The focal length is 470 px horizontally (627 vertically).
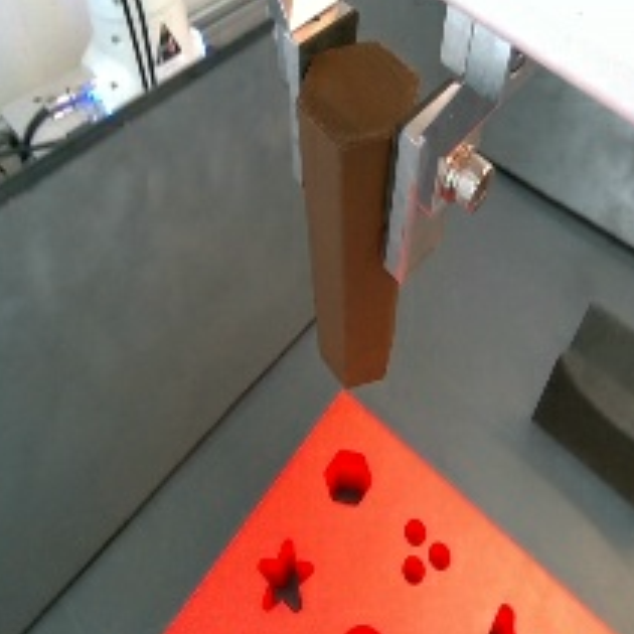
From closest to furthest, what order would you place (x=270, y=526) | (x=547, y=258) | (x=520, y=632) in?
1. (x=520, y=632)
2. (x=270, y=526)
3. (x=547, y=258)

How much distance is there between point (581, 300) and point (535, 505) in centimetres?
19.6

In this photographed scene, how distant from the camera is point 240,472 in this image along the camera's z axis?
1.375 ft

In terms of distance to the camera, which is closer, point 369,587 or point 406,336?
point 369,587

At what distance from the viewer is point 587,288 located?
50.4 cm

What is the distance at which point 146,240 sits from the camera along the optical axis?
0.407 meters

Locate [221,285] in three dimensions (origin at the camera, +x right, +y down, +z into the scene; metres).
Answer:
(-0.088, -0.022, 0.441)

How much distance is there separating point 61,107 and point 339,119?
618mm

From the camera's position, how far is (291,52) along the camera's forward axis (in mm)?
130

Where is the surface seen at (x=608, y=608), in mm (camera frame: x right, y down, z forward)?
(220, 165, 351)

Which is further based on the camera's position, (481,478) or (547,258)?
(547,258)

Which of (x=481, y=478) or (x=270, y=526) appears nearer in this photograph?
(x=270, y=526)

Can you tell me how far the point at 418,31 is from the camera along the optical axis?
56.4cm

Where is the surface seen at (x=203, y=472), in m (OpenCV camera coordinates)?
(-0.099, 0.102, 0.421)

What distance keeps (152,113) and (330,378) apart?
243 mm

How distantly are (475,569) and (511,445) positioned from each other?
0.125 metres

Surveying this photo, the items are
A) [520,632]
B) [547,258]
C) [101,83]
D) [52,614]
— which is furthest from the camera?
[101,83]

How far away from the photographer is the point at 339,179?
0.397 ft

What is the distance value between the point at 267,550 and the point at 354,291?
23.0 cm

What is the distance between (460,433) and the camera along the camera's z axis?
0.428 m

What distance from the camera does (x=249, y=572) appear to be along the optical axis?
1.079 feet

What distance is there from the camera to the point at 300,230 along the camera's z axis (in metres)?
0.483
